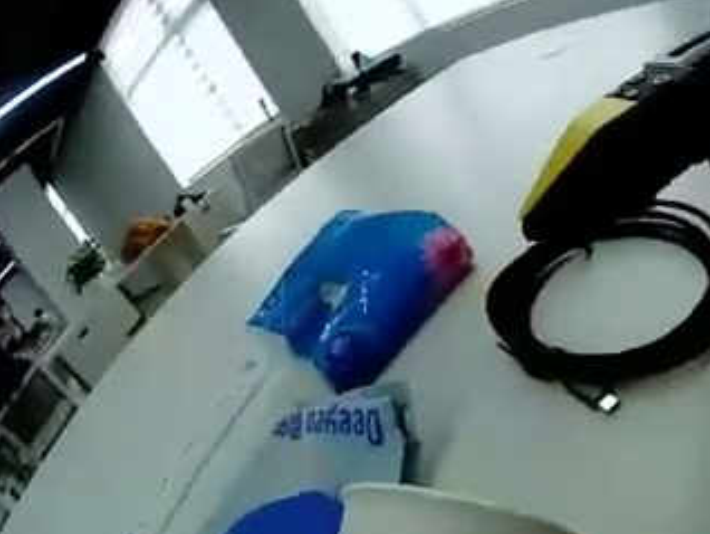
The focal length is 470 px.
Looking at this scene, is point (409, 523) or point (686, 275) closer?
point (409, 523)

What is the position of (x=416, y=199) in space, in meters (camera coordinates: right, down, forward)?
(0.064, -0.073, 0.508)

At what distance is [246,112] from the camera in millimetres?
3266

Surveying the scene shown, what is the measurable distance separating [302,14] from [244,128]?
1115 mm

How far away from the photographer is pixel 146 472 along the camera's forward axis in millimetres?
367

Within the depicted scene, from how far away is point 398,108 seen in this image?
1.276 meters

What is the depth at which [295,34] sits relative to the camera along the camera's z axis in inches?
101.25

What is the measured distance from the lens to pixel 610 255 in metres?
0.247

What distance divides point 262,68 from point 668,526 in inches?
124.31

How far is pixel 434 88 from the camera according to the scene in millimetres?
1301

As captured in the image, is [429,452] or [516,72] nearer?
[429,452]

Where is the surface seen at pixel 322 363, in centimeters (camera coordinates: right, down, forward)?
(-2.0, 5.7, 28.1)

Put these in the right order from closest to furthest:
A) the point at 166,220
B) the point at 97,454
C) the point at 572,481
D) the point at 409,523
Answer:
the point at 409,523, the point at 572,481, the point at 97,454, the point at 166,220

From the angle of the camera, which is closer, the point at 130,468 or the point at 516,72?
the point at 130,468

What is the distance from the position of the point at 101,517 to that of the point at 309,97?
108.53 inches

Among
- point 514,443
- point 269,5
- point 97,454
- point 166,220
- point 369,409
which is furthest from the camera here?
point 166,220

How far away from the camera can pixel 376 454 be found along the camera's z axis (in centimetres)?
19.7

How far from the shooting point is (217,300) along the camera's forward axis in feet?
2.133

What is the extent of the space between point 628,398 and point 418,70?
2.439m

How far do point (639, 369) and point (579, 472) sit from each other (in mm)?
53

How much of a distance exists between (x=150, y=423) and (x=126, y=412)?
114 mm

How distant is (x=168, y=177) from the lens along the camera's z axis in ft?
13.777

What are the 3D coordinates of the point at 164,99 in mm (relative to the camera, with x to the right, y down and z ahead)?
(-1689, -1451, 3667)
